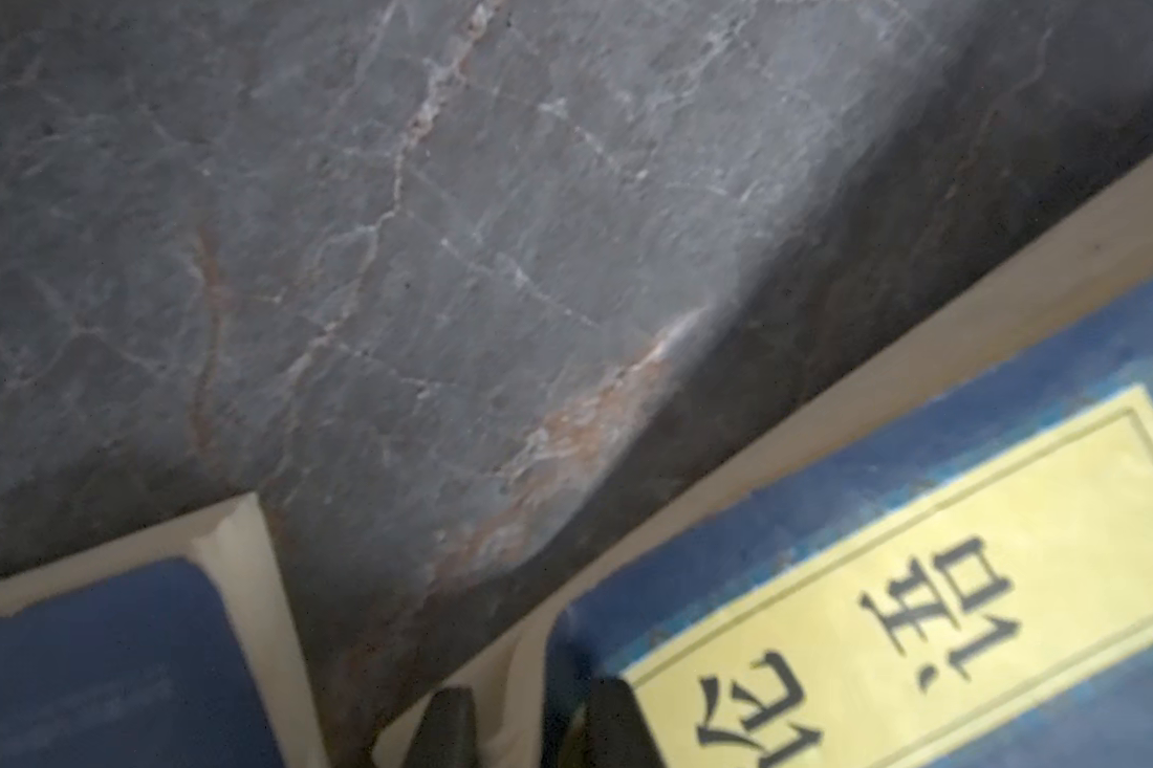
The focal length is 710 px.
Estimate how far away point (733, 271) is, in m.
0.11
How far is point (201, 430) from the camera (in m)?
0.10
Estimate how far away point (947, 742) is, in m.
0.10
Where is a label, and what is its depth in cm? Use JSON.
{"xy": [1068, 555], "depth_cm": 9.9}
